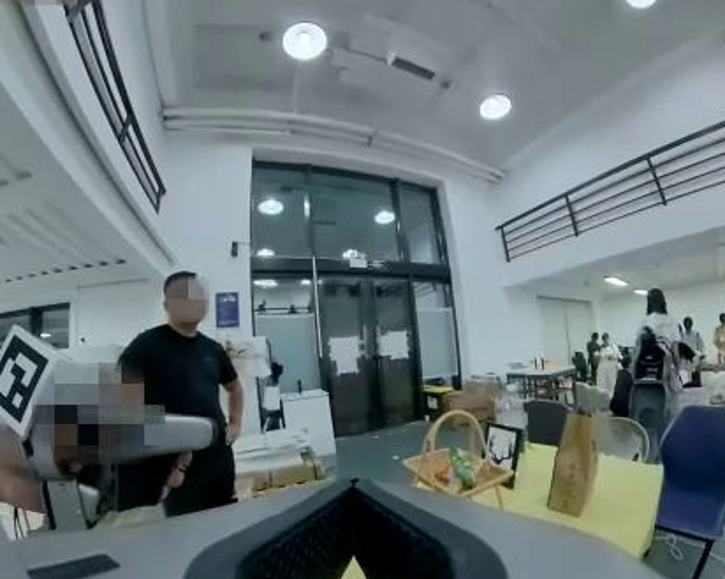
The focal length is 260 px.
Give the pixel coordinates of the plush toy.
not in view
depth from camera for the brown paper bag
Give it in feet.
1.6
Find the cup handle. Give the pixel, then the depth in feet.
not in this picture
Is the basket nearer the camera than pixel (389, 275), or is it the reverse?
basket
